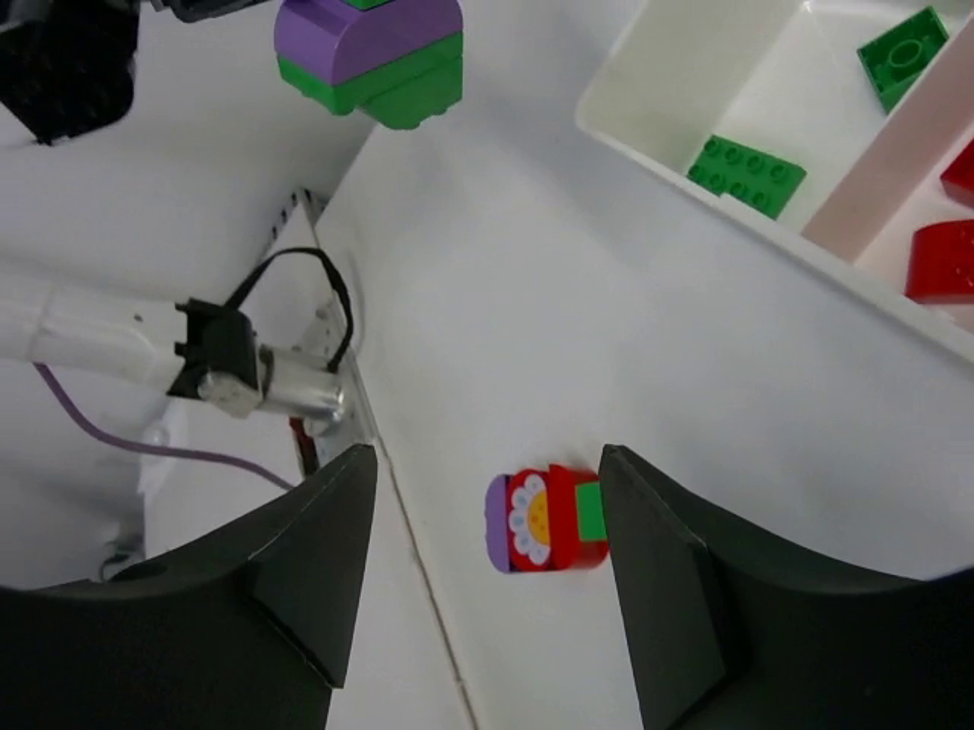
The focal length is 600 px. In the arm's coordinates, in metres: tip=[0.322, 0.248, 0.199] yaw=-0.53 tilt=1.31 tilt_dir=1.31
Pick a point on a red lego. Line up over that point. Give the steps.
Red lego: pixel (941, 259)
Going straight down, the gripper lands at: (796, 517)
Error right in the picture ≈ 0.086 m
Error up in the picture ≈ 0.097 m
Picture right, in the arm's axes = (cos(yaw), sin(yaw)) = (cos(-0.53), sin(-0.53)) = (0.863, -0.506)
Picture up, in the arm's axes = (-sin(yaw), cos(yaw)) = (0.506, 0.863)
Move = error right * picture right + error up * picture up = 0.086 * (0.863, -0.506) + 0.097 * (0.506, 0.863) = (0.123, 0.040) m
New position = tip + move = (0.322, 0.248) + (0.123, 0.040) = (0.445, 0.288) m
Length of the move = sqrt(0.123^2 + 0.040^2) = 0.129 m
Lined up before the move (within 0.02 m)? 0.129 >= 0.02, so no
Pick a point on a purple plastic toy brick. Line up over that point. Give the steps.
Purple plastic toy brick: pixel (337, 41)
Going straight down, the gripper lands at: (796, 517)
Error right in the picture ≈ -0.033 m
Error up in the picture ≈ 0.137 m
Picture right, in the arm's axes = (cos(yaw), sin(yaw)) = (cos(-0.53), sin(-0.53)) = (0.863, -0.506)
Picture up, in the arm's axes = (-sin(yaw), cos(yaw)) = (0.506, 0.863)
Move = error right * picture right + error up * picture up = -0.033 * (0.863, -0.506) + 0.137 * (0.506, 0.863) = (0.041, 0.135) m
New position = tip + move = (0.322, 0.248) + (0.041, 0.135) = (0.363, 0.383) m
Length of the move = sqrt(0.041^2 + 0.135^2) = 0.141 m
Lined up before the move (within 0.02 m)? 0.141 >= 0.02, so no
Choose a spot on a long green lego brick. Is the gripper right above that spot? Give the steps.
Long green lego brick: pixel (350, 95)
Going straight down, the gripper lands at: (796, 517)
Error right in the picture ≈ -0.045 m
Error up in the picture ≈ 0.132 m
Picture right, in the arm's axes = (cos(yaw), sin(yaw)) = (cos(-0.53), sin(-0.53)) = (0.863, -0.506)
Picture up, in the arm's axes = (-sin(yaw), cos(yaw)) = (0.506, 0.863)
Move = error right * picture right + error up * picture up = -0.045 * (0.863, -0.506) + 0.132 * (0.506, 0.863) = (0.028, 0.137) m
New position = tip + move = (0.322, 0.248) + (0.028, 0.137) = (0.350, 0.385) m
Length of the move = sqrt(0.028^2 + 0.137^2) = 0.140 m
Lined up (within 0.02 m)? 0.140 >= 0.02, so no
